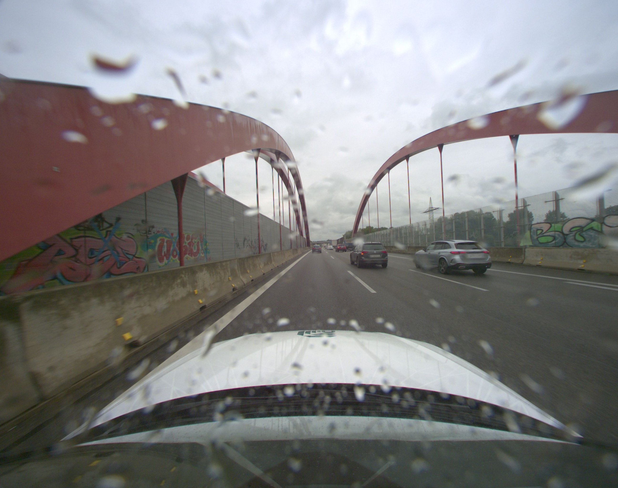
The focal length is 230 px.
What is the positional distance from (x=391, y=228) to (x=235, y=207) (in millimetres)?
37135

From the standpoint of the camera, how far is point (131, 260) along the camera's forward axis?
22.8 feet

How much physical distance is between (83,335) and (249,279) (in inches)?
245

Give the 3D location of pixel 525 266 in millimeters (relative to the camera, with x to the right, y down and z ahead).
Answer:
(12245, 1341, 13363)

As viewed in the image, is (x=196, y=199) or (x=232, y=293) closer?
(x=232, y=293)

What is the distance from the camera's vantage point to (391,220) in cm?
4662

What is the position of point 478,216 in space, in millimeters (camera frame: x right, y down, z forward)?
(13630, -2141, 19066)

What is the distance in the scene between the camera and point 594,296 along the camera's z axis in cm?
616

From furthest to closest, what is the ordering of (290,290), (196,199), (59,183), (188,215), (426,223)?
(426,223)
(196,199)
(188,215)
(290,290)
(59,183)

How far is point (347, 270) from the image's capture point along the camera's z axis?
13162 mm

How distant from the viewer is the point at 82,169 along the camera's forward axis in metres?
3.74

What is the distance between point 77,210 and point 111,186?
779 mm

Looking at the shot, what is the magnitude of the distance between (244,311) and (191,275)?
4.70ft

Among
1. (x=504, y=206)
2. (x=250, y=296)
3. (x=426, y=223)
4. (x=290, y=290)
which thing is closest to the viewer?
(x=250, y=296)

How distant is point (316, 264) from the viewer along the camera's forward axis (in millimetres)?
17845

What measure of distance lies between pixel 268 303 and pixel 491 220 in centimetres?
1946

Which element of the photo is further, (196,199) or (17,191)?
(196,199)

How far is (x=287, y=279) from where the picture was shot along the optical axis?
1003 centimetres

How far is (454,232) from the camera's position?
22.8 m

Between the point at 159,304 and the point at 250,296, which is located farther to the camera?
the point at 250,296

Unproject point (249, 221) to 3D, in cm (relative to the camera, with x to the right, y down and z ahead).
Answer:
(-526, -175, 1889)

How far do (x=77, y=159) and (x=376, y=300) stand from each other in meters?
6.60

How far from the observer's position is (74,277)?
532 centimetres
